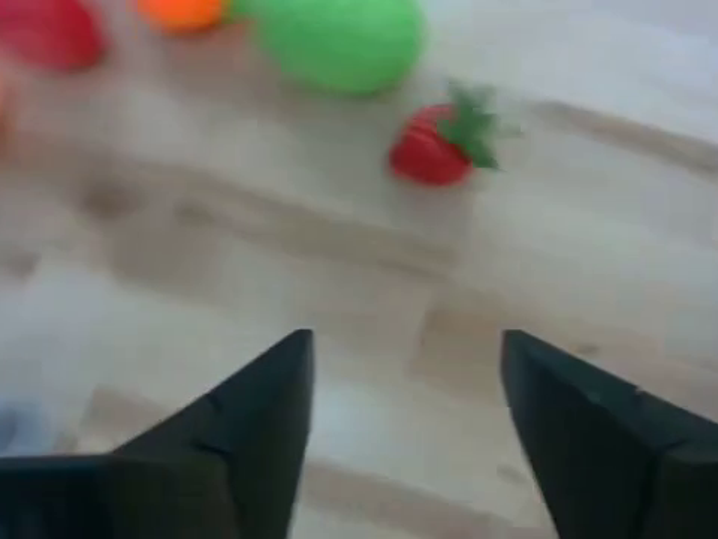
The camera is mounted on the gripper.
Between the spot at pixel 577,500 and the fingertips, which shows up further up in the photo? The fingertips.
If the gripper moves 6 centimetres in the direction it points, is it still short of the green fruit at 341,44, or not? Yep.
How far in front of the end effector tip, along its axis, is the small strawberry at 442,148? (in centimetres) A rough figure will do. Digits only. 10
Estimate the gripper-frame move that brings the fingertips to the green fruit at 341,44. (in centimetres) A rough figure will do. 2 to the left, 7 up, 10 forward
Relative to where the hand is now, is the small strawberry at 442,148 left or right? right
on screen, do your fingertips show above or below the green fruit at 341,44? Below.
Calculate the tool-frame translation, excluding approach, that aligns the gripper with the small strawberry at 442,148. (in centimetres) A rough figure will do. 2 to the right, 3 up
